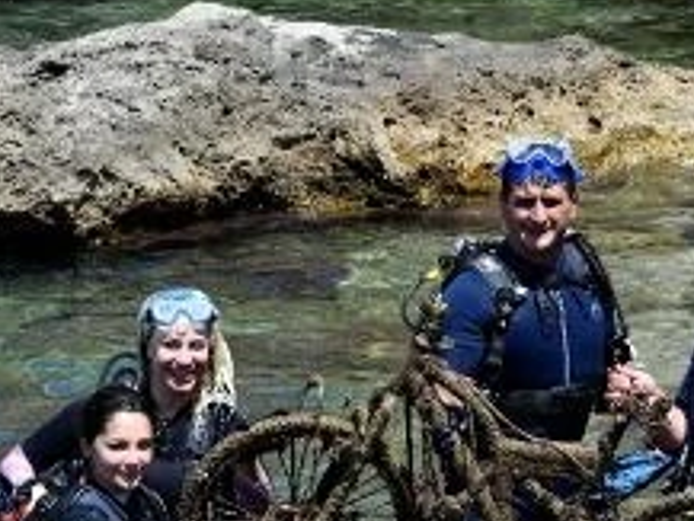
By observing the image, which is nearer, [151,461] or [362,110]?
[151,461]

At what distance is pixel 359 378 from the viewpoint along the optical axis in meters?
10.8

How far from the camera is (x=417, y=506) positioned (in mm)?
7717

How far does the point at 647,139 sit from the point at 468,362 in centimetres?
650

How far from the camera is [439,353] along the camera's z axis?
7706mm

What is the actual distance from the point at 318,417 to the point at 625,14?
37.8 ft

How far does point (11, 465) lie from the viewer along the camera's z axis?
767 centimetres

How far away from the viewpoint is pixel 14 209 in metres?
12.3

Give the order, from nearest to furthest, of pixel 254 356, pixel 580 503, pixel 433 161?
pixel 580 503 → pixel 254 356 → pixel 433 161

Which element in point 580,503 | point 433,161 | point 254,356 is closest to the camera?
point 580,503

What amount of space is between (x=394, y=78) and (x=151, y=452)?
638 centimetres

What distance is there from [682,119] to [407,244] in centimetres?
222

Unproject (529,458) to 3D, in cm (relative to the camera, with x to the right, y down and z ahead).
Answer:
(51, 55, 755)

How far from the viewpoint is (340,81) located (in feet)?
44.4

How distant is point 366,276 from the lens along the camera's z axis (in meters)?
12.2

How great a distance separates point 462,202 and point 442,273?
553cm

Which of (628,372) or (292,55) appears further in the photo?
(292,55)

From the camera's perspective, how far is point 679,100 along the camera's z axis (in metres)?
14.4

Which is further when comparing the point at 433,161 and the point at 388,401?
the point at 433,161

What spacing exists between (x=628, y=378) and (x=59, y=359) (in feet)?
12.9

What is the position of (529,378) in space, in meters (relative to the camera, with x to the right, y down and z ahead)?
(0.53, 0.34, 7.84)

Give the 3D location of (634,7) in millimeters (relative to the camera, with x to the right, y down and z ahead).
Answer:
(2027, -1781, 19092)

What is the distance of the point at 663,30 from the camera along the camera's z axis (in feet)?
59.8
